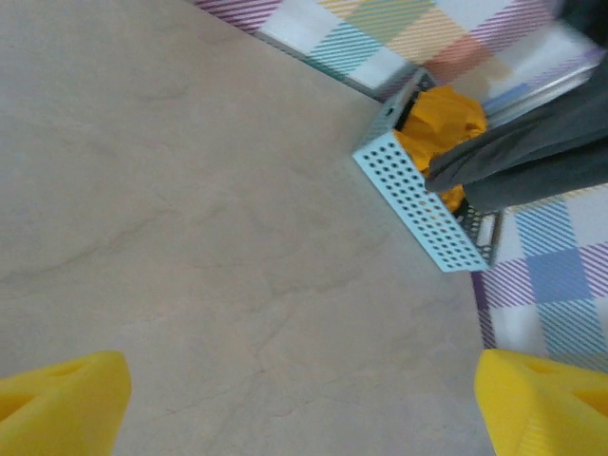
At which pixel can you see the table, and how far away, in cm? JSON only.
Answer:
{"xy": [191, 237], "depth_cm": 36.8}

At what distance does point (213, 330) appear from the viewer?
14.04 inches

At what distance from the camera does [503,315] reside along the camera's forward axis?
2.383 feet

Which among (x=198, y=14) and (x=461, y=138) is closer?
(x=198, y=14)

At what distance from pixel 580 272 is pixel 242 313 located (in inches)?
23.81

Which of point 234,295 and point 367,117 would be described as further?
point 367,117

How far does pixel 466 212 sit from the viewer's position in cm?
66.8

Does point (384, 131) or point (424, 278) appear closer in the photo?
point (384, 131)

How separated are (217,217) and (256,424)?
0.209 m

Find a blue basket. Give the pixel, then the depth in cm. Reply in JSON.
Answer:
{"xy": [418, 205], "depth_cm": 55.9}

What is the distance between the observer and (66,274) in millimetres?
292

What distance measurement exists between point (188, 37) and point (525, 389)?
0.470 meters

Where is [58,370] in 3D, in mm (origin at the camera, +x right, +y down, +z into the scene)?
(-52, 30, 80)

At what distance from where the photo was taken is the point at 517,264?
719 mm

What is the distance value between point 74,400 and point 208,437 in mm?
298

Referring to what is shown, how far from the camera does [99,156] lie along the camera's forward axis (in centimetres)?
33.2

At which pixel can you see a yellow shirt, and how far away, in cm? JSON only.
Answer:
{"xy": [442, 119], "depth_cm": 53.4}

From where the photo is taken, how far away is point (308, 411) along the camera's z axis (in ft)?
1.314

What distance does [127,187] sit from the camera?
34.1 cm

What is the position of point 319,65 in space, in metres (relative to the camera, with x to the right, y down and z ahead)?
(0.033, -0.258, 0.585)
